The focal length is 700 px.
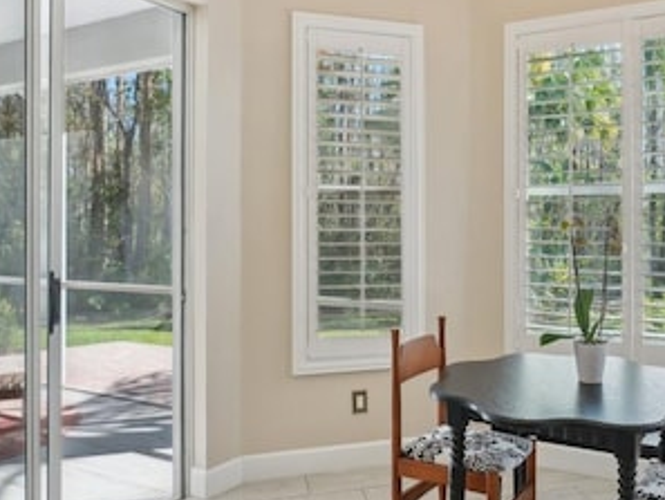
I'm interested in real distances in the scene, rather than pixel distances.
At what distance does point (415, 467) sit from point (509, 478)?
0.89 meters

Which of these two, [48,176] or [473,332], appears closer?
[48,176]

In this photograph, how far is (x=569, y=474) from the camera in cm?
361

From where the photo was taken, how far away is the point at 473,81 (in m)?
3.89

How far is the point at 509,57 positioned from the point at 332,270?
5.01 ft

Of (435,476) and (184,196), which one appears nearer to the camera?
(435,476)

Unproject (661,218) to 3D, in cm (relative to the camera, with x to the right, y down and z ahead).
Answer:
(163, -15, 322)

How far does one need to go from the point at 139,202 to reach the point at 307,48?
117 centimetres

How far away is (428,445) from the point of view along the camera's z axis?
2720 mm

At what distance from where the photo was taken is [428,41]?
152 inches

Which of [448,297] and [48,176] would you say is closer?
[48,176]

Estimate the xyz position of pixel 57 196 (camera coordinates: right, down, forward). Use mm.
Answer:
(-1074, -224, 3043)

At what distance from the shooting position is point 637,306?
330cm

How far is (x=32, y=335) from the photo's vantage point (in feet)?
9.70

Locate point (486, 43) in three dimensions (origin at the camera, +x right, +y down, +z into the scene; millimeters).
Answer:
(884, -1176, 3831)

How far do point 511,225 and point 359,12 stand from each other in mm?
1436

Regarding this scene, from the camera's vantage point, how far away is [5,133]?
112 inches

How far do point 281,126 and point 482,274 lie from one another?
1376 mm

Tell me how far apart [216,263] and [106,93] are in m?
0.93

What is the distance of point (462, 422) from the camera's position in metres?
2.40

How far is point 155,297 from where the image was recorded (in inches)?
138
